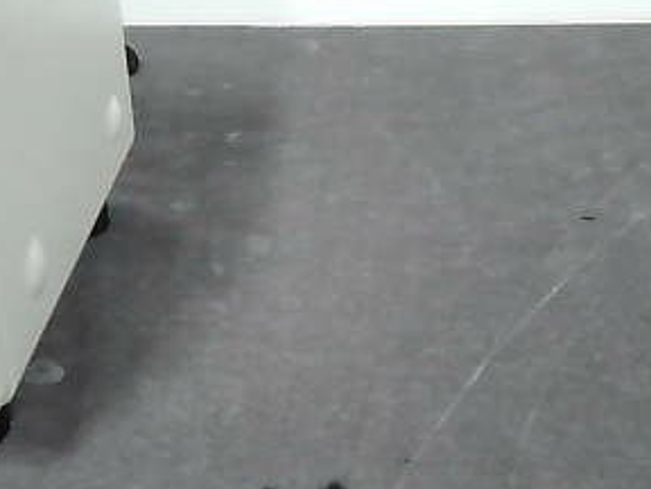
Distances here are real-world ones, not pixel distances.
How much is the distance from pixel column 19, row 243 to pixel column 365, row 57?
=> Approx. 385 mm.
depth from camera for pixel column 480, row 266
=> Approx. 425 mm.
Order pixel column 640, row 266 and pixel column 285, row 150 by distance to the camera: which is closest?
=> Pixel column 640, row 266.
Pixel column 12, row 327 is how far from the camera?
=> Approx. 297 mm.
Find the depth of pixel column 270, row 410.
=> Approx. 341 mm.
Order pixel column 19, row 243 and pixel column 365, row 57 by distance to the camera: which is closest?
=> Pixel column 19, row 243.
